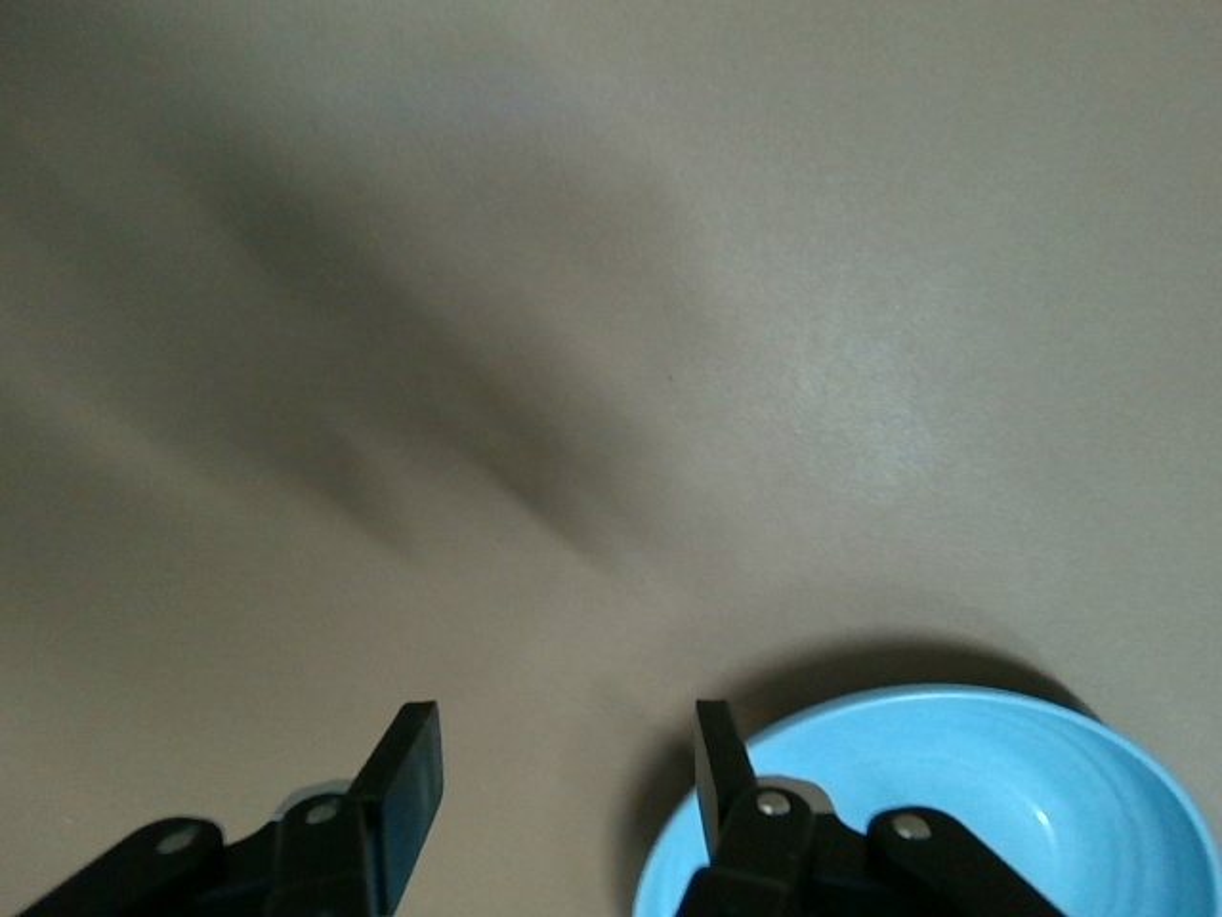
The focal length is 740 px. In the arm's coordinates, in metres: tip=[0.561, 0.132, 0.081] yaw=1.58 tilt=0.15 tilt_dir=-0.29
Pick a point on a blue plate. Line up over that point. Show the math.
Blue plate: at (1075, 807)
Going straight down, the gripper lands at: (591, 577)
Offset right in the picture ~ 0.165 m
Offset up in the picture ~ -0.082 m
Picture right, in the arm's axes = (cos(yaw), sin(yaw)) = (cos(1.58), sin(1.58)) = (-0.009, 1.000)
Picture up, in the arm's axes = (-sin(yaw), cos(yaw)) = (-1.000, -0.009)
Move = offset right * picture right + offset up * picture up = 0.165 * (-0.009, 1.000) + (-0.082) * (-1.000, -0.009) = (0.081, 0.166) m
New position = tip + move = (0.561, 0.132) + (0.081, 0.166) = (0.642, 0.298) m
Length of the move = sqrt(0.081**2 + 0.166**2) = 0.185 m
Lined up before the move (within 0.02 m)? 0.185 >= 0.02, so no
